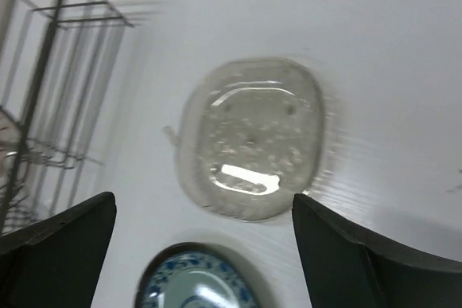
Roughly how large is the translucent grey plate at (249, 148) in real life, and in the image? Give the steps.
Physical span ≈ 15.3 cm
Edge pixels: (242, 218), (258, 59)
Span in pixels = √((258 − 242)² + (218 − 59)²) = 160 px
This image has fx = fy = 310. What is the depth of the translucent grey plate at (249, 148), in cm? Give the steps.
Distance = focal length × physical span / span in pixels = 310 × 15.3 / 160 = 29.6 cm
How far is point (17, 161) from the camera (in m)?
0.31
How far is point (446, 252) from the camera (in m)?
0.20
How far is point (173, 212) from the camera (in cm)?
33.1
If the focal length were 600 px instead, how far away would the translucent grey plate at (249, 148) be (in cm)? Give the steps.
Distance = focal length × physical span / span in pixels = 600 × 15.3 / 160 = 57.4 cm
